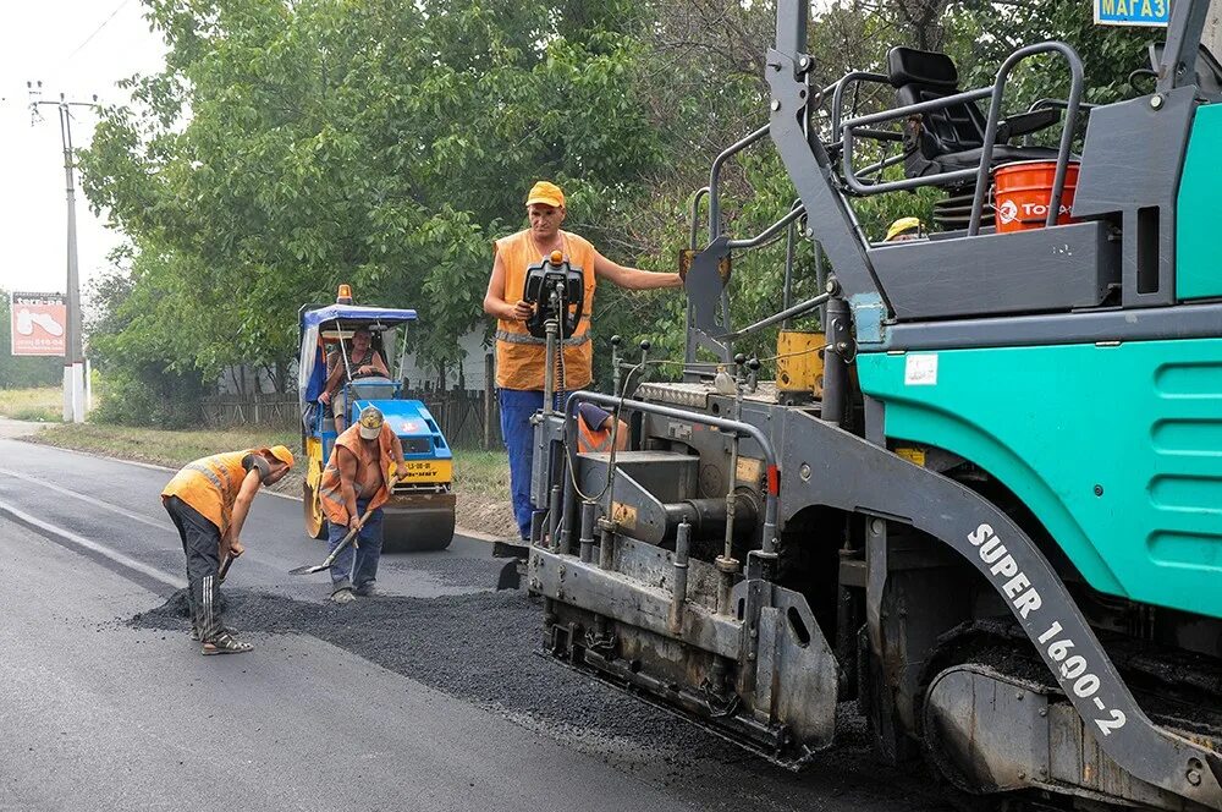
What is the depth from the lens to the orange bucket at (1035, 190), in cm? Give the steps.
Edge pixels: (991, 195), (1075, 195)
Physical size across the line of sight ≈ 24.9 cm
Apparent size = 1075 − 991 = 84 px
Focal length ≈ 1320 px
Distance = focal length × physical size ÷ apparent size = 1320 × 24.9 ÷ 84 = 391.3 cm
